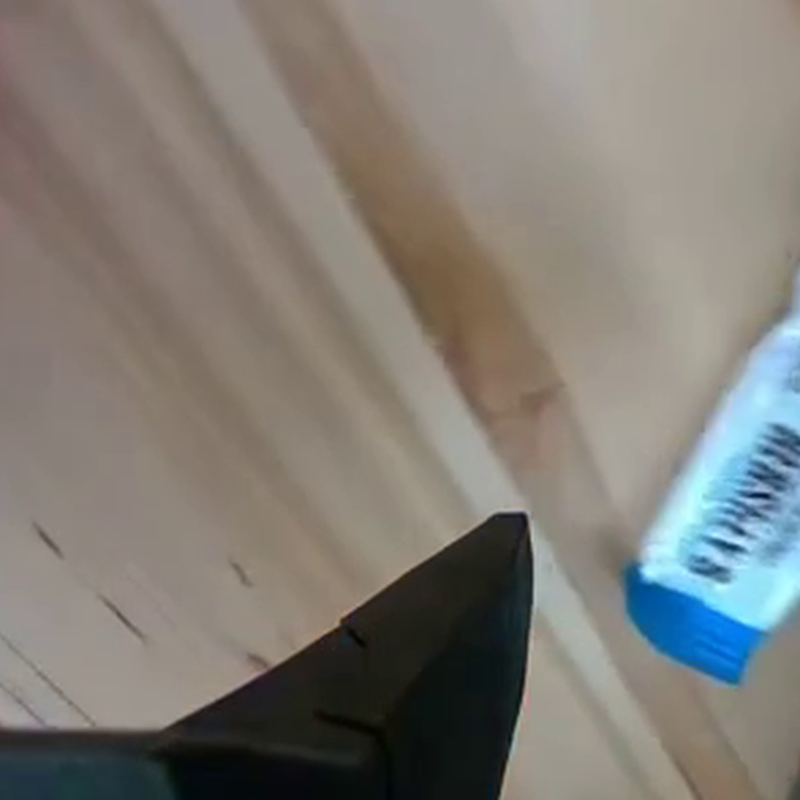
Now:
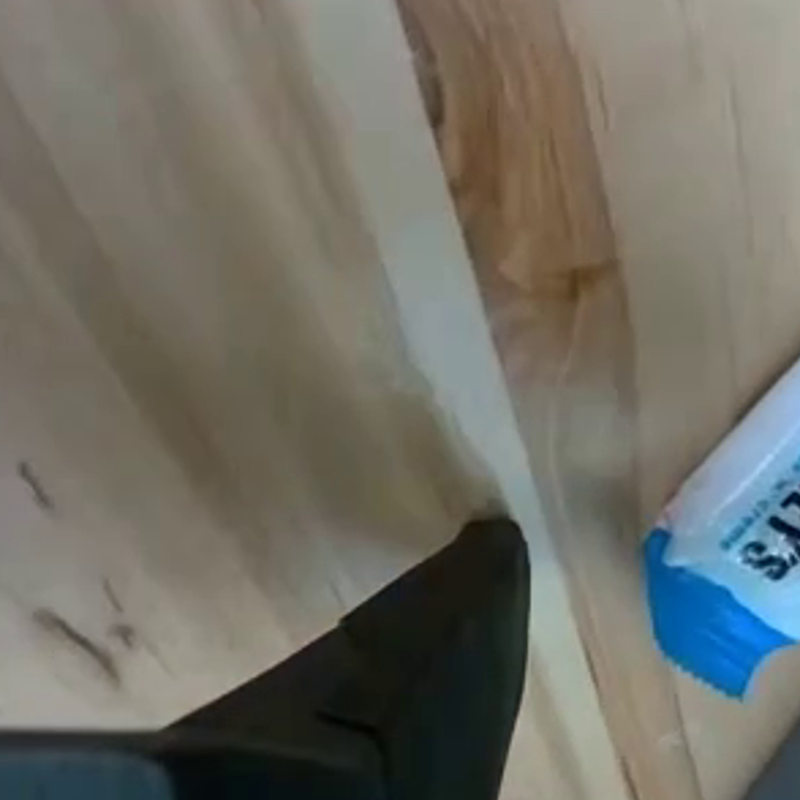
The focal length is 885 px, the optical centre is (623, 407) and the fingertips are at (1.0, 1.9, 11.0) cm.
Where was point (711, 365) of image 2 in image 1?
[645, 440]
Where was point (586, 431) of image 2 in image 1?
[569, 498]
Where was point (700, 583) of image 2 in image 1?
[673, 594]
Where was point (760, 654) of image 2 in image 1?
[742, 647]
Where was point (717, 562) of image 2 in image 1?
[679, 576]
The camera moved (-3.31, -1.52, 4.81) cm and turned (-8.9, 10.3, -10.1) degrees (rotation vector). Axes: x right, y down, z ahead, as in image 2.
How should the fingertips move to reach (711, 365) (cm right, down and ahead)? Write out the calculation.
In image 1: (645, 440)
Lens distortion: small
Corrected for the turn = (645, 440) rotated by (8.9, -10.3, 10.1) degrees = (491, 291)
Disparity in x = 491 - 711 = -220 px
Pixels from centre = 491 - 623 = -132 px
Depth = (focal length * move right - pixels from centre * move ahead) / disparity = (885 * (-3.31) - (-132) * 4.81) / (-220) = (-2929.35 - (-634.92)) / (-220) = -2294.43 / (-220) = 10.4 cm
Right of the camera = (x - centre x) * depth / focal length = (711 - 623) * 10.4 / 885 = 1.0 cm
Down from the camera = (y - centre y) * depth / focal length = (365 - 407) * 10.4 / 885 = -0.5 cm
From the fingertips = (right, down, depth) - fingertips = (1.0, -0.5, 10.4) - (1.0, 1.9, 11.0) = (0.0, -2.4, -0.6) cm
Would closing now pinch that exact spot? no
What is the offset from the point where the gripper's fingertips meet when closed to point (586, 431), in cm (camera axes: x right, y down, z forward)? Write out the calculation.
In image 1: (569, 498)
Lens distortion: small
Corrected for the turn = (569, 498) rotated by (8.9, -10.3, 10.1) degrees = (403, 336)
Disparity in x = 403 - 586 = -183 px
Pixels from centre = 403 - 623 = -220 px
Depth = (focal length * move right - pixels from centre * move ahead) / disparity = (885 * (-3.31) - (-220) * 4.81) / (-183) = (-2929.35 - (-1058.2)) / (-183) = -1871.15 / (-183) = 10.2 cm
Right of the camera = (x - centre x) * depth / focal length = (586 - 623) * 10.2 / 885 = -0.4 cm
Down from the camera = (y - centre y) * depth / focal length = (431 - 407) * 10.2 / 885 = 0.3 cm
From the fingertips = (right, down, depth) - fingertips = (-0.4, 0.3, 10.2) - (1.0, 1.9, 11.0) = (-1.4, -1.6, -0.8) cm
Would closing now pinch that exact spot? no
